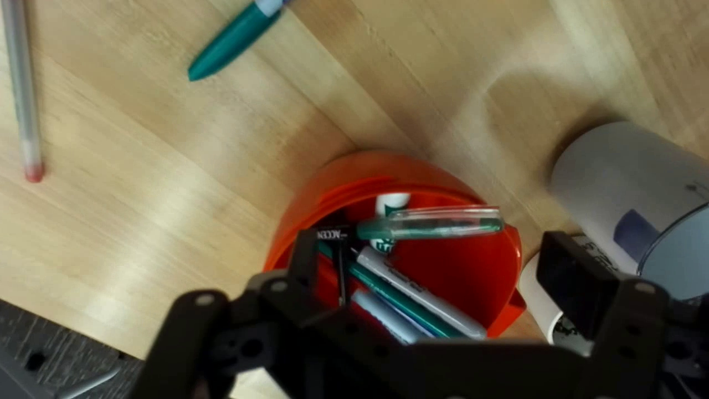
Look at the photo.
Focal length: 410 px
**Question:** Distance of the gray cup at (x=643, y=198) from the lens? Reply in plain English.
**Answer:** The gray cup at (x=643, y=198) appears at a camera distance of 21.0cm.

